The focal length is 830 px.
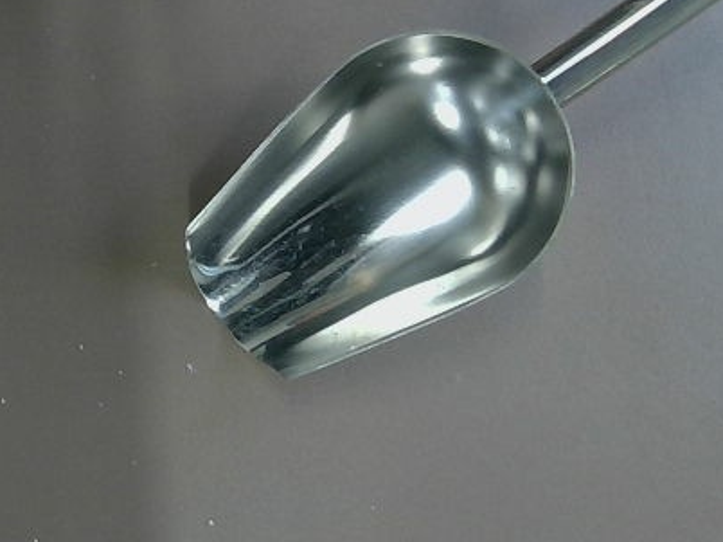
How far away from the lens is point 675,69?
34.0cm

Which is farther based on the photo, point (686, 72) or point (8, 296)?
point (686, 72)

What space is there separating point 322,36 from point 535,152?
95mm

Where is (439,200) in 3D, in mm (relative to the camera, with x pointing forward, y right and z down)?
(304, 28, -26)

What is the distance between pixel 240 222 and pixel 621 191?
15.3cm

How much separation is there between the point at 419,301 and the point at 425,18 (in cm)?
11.3

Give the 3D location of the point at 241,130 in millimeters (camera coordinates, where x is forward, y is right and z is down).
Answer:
(324, -47, -56)

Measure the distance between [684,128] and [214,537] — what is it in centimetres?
24.9

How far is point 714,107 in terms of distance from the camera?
1.125 ft

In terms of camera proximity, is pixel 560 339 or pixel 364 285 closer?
pixel 364 285

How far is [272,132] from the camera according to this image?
29.5 cm

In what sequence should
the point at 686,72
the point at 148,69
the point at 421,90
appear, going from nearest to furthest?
the point at 421,90, the point at 148,69, the point at 686,72

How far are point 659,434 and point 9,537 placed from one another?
263 mm

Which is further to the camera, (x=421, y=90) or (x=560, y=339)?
(x=560, y=339)

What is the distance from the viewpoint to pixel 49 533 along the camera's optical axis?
32.8 centimetres

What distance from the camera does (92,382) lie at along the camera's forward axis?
0.33 meters

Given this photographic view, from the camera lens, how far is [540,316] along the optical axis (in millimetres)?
342

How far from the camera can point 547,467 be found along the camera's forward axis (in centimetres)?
34.7

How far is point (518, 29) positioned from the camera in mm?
333

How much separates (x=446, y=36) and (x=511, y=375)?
5.40 inches

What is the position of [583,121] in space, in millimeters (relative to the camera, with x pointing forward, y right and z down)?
(338, 88, -60)

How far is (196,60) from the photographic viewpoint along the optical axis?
320 millimetres

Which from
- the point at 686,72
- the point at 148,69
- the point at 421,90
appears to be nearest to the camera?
the point at 421,90
